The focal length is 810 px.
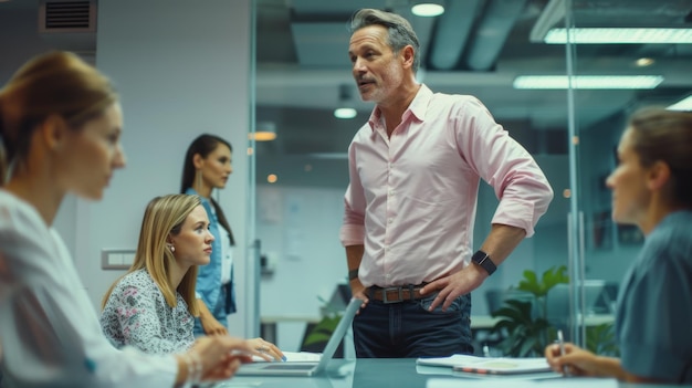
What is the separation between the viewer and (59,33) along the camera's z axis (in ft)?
14.0

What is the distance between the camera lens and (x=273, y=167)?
4.96 m

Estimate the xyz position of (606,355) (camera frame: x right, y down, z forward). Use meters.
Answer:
(0.38, 0.24, 1.18)

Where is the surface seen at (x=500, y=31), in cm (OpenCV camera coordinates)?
(98, -103, 511)

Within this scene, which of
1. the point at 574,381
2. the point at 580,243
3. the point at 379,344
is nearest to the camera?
the point at 574,381

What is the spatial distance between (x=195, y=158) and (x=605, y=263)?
2263 millimetres

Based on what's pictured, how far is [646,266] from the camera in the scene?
113 cm

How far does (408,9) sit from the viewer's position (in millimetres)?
4469

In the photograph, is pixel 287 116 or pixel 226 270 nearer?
pixel 226 270

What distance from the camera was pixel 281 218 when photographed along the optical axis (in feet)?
16.9

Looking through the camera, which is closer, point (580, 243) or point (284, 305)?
point (580, 243)

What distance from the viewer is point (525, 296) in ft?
16.2

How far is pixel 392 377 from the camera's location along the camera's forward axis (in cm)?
154

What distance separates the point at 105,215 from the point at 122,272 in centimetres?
31

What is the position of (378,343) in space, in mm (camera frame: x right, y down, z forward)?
(82, 376, 2033)

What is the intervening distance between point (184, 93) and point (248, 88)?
33 cm

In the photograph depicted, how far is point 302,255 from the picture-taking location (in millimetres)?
5176

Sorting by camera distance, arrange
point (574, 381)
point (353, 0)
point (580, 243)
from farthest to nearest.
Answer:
point (353, 0) → point (580, 243) → point (574, 381)

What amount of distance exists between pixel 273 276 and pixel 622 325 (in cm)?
414

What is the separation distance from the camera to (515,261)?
16.7ft

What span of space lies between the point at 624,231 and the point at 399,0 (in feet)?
10.3

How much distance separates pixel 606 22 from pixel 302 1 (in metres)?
1.67
